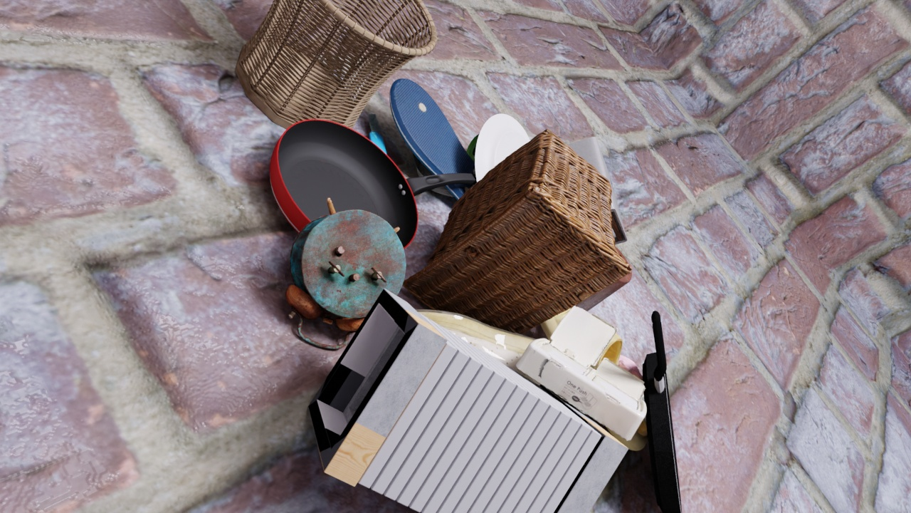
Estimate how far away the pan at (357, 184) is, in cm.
89.6
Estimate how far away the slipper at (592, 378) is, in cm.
92.8
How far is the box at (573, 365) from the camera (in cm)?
75.5
